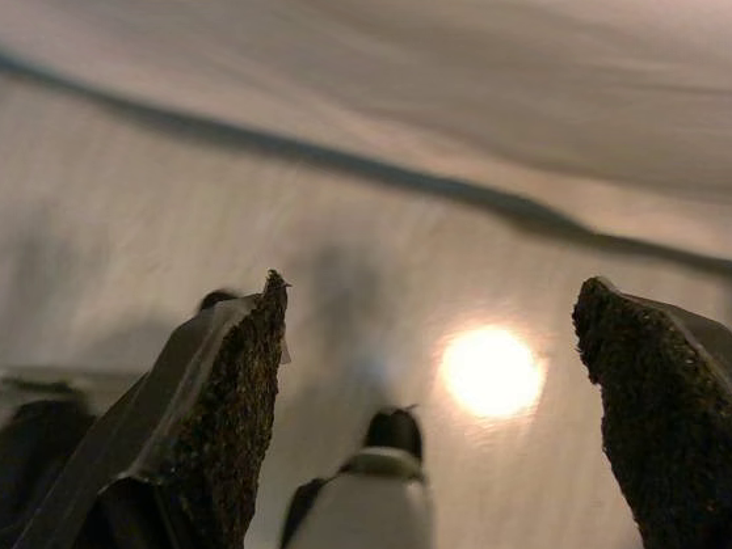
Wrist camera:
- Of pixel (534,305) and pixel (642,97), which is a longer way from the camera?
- pixel (534,305)
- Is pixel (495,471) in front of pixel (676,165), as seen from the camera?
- no
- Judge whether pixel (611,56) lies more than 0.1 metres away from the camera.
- yes
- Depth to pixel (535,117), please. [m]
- 0.309 metres
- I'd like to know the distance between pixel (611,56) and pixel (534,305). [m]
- 0.417 metres
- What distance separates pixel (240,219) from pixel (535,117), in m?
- 0.427 metres
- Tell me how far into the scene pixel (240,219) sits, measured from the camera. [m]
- 0.652 metres
